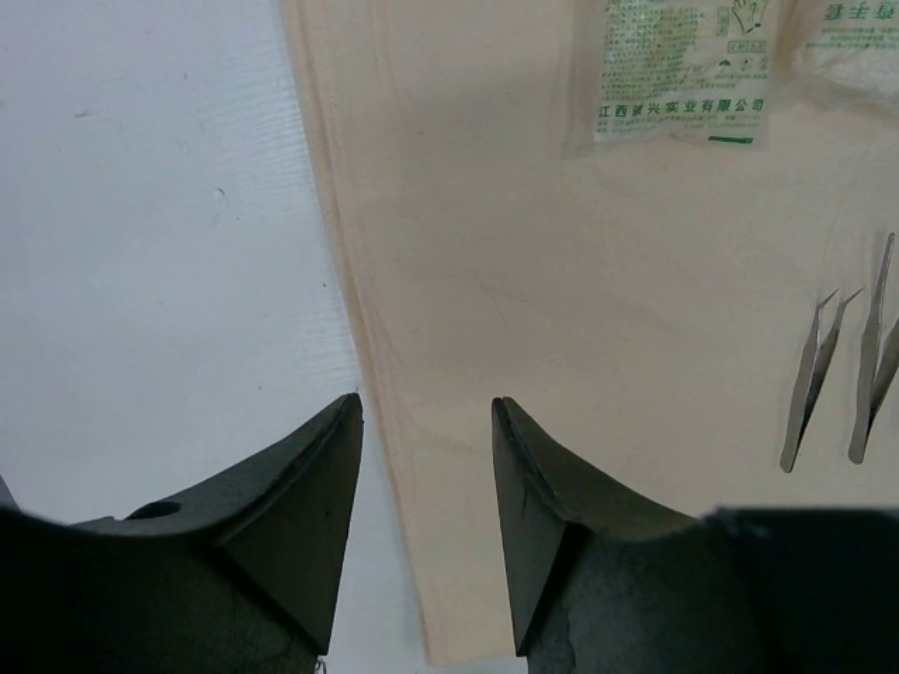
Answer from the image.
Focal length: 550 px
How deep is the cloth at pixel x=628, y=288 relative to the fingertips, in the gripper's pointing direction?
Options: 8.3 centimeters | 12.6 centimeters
12.6 centimeters

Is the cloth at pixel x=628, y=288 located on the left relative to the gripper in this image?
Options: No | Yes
No

